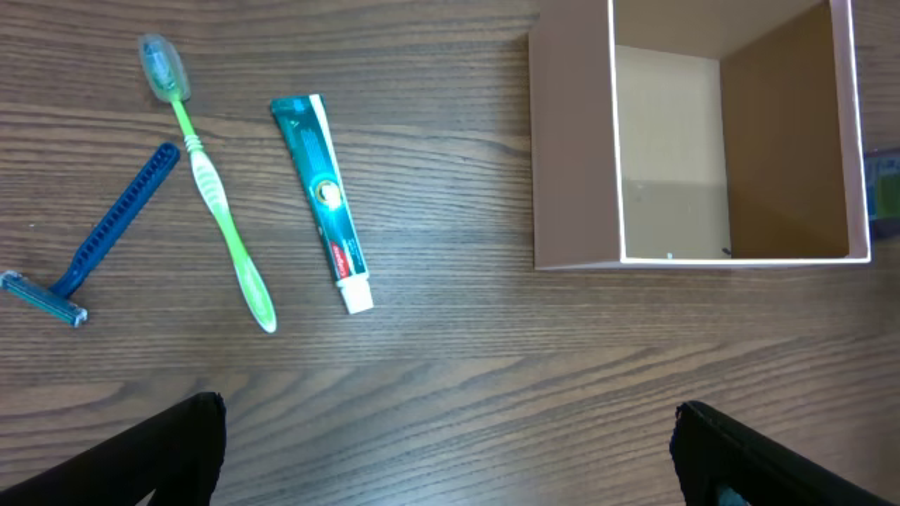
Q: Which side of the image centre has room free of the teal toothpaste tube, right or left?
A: right
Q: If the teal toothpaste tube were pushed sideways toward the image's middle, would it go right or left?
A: right
